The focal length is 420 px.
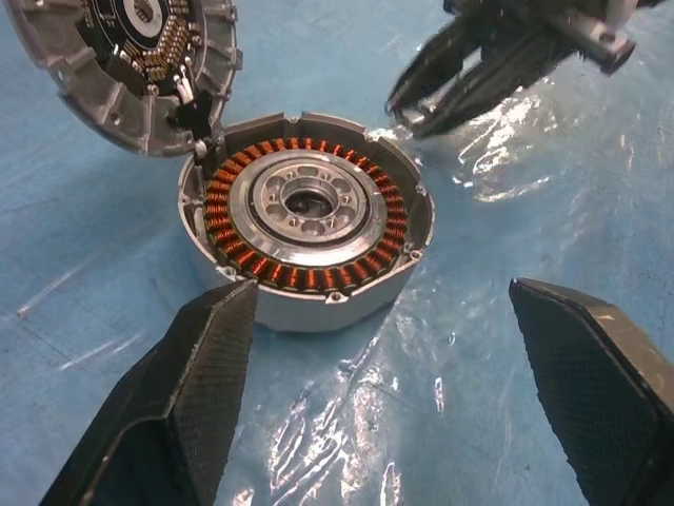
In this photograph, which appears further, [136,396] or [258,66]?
[258,66]

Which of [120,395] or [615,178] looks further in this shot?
[615,178]

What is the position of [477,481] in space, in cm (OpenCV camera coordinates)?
(4.5, 7.3, 13.5)

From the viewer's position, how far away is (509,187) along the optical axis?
8.95 inches

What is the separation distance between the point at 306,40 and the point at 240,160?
0.166m

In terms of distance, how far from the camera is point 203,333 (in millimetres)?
74

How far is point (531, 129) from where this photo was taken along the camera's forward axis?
0.268 metres

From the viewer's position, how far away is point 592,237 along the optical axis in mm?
215

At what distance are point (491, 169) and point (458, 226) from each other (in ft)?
0.178

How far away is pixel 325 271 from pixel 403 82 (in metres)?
0.118

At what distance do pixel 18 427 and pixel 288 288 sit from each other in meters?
0.090

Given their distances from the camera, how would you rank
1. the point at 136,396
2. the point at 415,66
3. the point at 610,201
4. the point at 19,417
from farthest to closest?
the point at 610,201
the point at 415,66
the point at 19,417
the point at 136,396

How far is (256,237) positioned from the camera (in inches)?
5.60

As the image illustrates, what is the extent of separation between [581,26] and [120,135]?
0.613 ft

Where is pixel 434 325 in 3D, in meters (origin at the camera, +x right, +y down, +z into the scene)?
(0.038, 0.027, 0.167)

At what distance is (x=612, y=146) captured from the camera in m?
0.273

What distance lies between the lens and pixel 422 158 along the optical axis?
230mm

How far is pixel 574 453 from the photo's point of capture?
0.076m

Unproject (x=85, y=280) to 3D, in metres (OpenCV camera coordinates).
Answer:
(-0.093, 0.009, 0.151)

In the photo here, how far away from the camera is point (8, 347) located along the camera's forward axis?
135 millimetres

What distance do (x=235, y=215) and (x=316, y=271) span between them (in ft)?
0.117

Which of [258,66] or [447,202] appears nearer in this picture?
[447,202]

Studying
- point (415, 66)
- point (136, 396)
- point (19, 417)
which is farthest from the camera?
point (415, 66)
